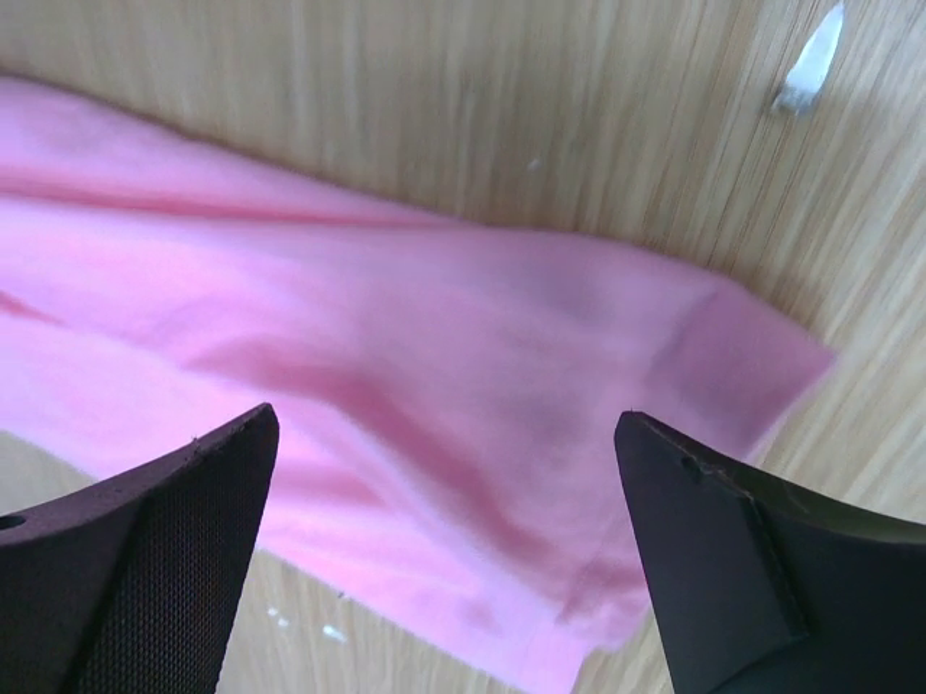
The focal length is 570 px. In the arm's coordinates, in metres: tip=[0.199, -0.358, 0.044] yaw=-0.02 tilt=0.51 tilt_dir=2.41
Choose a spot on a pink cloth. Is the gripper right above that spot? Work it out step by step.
Pink cloth: pixel (449, 367)
Spot straight below the gripper: (496, 352)
Offset right in the picture ≈ -0.017 m
Offset up in the picture ≈ -0.010 m
Picture right, in the arm's axes = (cos(yaw), sin(yaw)) = (cos(-0.02), sin(-0.02)) = (1.000, -0.020)
Picture up, in the arm's axes = (-sin(yaw), cos(yaw)) = (0.020, 1.000)
Move = offset right × picture right + offset up × picture up = -0.017 × (1.000, -0.020) + (-0.010) × (0.020, 1.000) = (-0.017, -0.010) m
New position = tip + move = (0.199, -0.358) + (-0.017, -0.010) = (0.182, -0.368) m
Length of the move = √((-0.017)² + (-0.010)²) = 0.01972 m
Lined up (within 0.02 m)? 0.01972 < 0.02, so yes
